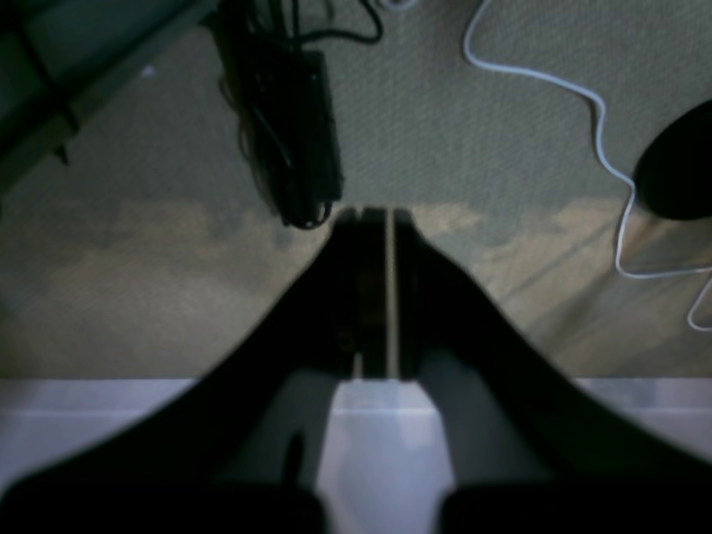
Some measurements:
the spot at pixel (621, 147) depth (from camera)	0.24 m.
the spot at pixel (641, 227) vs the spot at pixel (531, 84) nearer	The spot at pixel (531, 84).
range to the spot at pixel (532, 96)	0.22 m.
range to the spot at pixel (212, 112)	0.23 m.
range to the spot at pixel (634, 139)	0.24 m.
